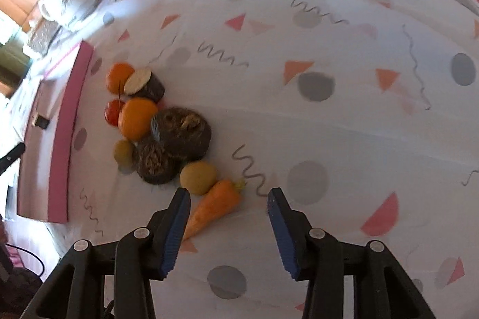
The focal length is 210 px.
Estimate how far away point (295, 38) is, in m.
0.18
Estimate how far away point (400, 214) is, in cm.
10.6
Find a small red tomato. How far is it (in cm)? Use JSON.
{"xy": [113, 108], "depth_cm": 19.4}
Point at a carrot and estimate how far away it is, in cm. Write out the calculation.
Location: (224, 196)
Edge pixels: (201, 199), (220, 217)
Apparent span = sqrt((220 - 201)^2 + (217 - 199)^2) = 26 px
Actual span: about 1.8 cm
Distance = focal length * actual span / apparent span = 210 * 1.8 / 26 = 14.5 cm
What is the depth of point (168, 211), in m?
0.09
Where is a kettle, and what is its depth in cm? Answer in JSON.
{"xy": [77, 4], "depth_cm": 34.6}
